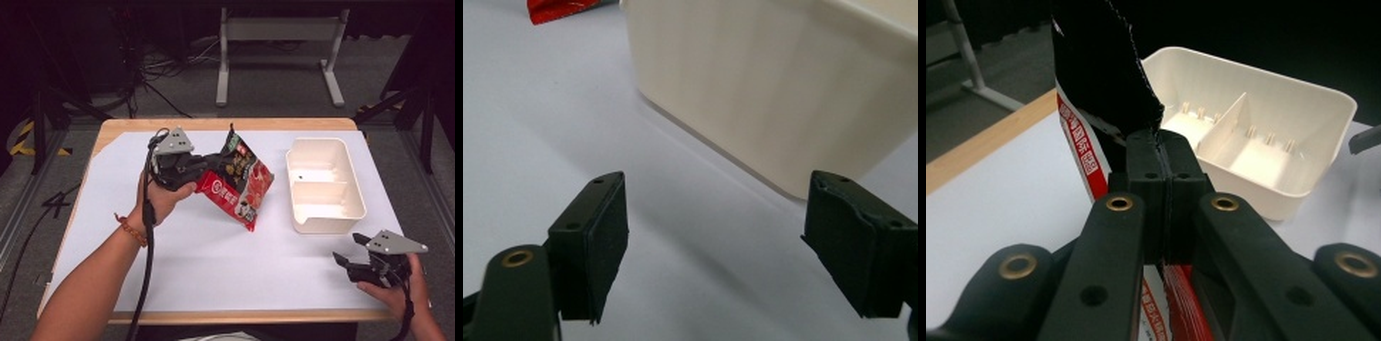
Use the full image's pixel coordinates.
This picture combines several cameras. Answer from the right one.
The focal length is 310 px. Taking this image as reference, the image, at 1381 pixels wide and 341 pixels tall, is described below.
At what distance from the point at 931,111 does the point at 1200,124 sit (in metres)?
1.74

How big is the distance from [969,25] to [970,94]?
2.049 feet

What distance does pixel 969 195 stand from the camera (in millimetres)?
336

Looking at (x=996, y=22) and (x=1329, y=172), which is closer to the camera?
(x=1329, y=172)

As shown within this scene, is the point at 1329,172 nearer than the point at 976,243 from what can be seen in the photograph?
No

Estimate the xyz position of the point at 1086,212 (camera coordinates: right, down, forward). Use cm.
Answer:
(-7.3, 4.5, 32.8)

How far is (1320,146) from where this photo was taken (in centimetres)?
35.6

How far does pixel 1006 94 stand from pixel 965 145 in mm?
1515

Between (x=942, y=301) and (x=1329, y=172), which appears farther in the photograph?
(x=1329, y=172)

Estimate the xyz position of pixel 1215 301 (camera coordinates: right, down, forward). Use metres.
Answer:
(0.015, 0.032, 0.076)

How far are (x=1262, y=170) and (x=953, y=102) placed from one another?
1.84 m

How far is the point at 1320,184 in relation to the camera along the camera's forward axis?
15.07 inches

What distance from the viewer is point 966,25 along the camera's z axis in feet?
6.52

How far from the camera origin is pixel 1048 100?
1.704ft

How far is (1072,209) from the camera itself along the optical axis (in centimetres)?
33.1

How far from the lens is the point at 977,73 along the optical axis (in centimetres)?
165.6

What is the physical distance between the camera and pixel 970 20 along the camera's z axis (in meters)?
2.00
